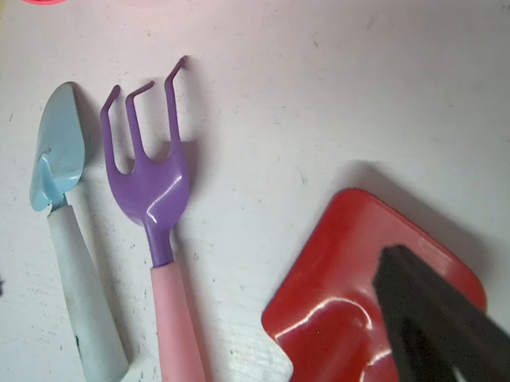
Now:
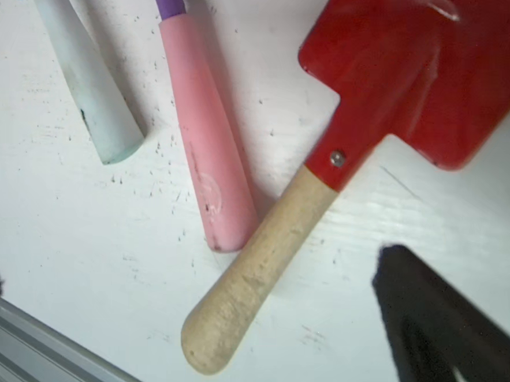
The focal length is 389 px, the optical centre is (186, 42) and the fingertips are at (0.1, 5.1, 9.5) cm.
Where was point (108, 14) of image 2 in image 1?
[108, 235]
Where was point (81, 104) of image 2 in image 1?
[77, 331]
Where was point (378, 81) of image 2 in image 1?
[321, 360]
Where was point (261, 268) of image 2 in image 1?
out of view
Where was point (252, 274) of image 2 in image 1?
out of view
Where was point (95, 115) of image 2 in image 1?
[88, 345]
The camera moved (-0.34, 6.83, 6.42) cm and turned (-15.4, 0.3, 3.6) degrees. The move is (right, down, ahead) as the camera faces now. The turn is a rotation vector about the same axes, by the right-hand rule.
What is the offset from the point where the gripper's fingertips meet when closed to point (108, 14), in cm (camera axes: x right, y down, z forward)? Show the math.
Match in image 1: (108, 235)
Lens distortion: small, but non-square pixels can throw off triangulation
Depth ≈ 23.4 cm
Right of the camera = (x - centre x) · depth / focal length = (108 - 186) · 23.4 / 389 = -4.7 cm
Down from the camera = (y - centre y) · depth / focal length = (14 - 42) · 23.4 / 389 = -1.7 cm
From the fingertips = (right, down, depth) - fingertips = (-4.7, -1.7, 23.4) - (0.1, 5.1, 9.5) = (-4.8, -6.8, 13.9) cm
Would closing now pinch that exact spot? no
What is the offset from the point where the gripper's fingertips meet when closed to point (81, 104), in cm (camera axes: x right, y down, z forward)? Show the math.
Match in image 1: (77, 331)
Lens distortion: small, but non-square pixels can throw off triangulation
Depth ≈ 20.9 cm
Right of the camera ≈ -5.6 cm
Down from the camera ≈ 3.1 cm
From the fingertips = (right, down, depth) - fingertips = (-5.6, 3.1, 20.9) - (0.1, 5.1, 9.5) = (-5.7, -2.0, 11.4) cm
Would closing now pinch that exact spot? no
